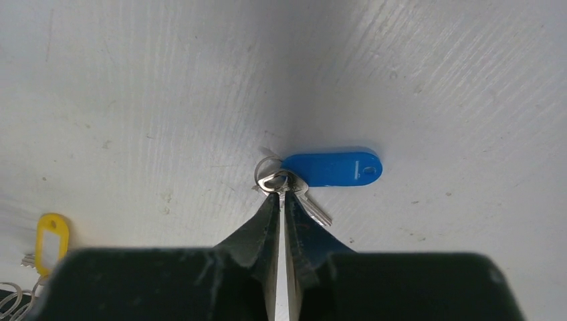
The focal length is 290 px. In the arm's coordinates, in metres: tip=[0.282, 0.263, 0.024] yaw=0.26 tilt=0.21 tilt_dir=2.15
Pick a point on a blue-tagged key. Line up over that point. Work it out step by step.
Blue-tagged key: pixel (347, 168)
Spot straight below the gripper: (282, 191)
Gap right in the picture ≈ 0.031 m
Gap up in the picture ≈ 0.019 m
Picture right, in the arm's axes = (cos(yaw), sin(yaw)) = (cos(0.26), sin(0.26)) = (0.966, 0.257)
Picture up, in the arm's axes = (-sin(yaw), cos(yaw)) = (-0.257, 0.966)
Move = gap right * picture right + gap up * picture up = 0.031 * (0.966, 0.257) + 0.019 * (-0.257, 0.966) = (0.025, 0.026) m
New position = tip + move = (0.282, 0.263) + (0.025, 0.026) = (0.307, 0.289) m
Length of the move = sqrt(0.025^2 + 0.026^2) = 0.036 m
Lined up to begin with (within 0.02 m)? 0.036 >= 0.02, so no
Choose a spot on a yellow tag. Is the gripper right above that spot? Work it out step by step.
Yellow tag: pixel (52, 240)
Spot straight below the gripper: (282, 191)
Gap right in the picture ≈ -0.161 m
Gap up in the picture ≈ -0.057 m
Picture right, in the arm's axes = (cos(yaw), sin(yaw)) = (cos(0.26), sin(0.26)) = (0.966, 0.257)
Picture up, in the arm's axes = (-sin(yaw), cos(yaw)) = (-0.257, 0.966)
Move = gap right * picture right + gap up * picture up = -0.161 * (0.966, 0.257) + (-0.057) * (-0.257, 0.966) = (-0.141, -0.096) m
New position = tip + move = (0.282, 0.263) + (-0.141, -0.096) = (0.141, 0.167) m
Length of the move = sqrt((-0.141)^2 + (-0.096)^2) = 0.171 m
Lined up (within 0.02 m)? 0.171 >= 0.02, so no
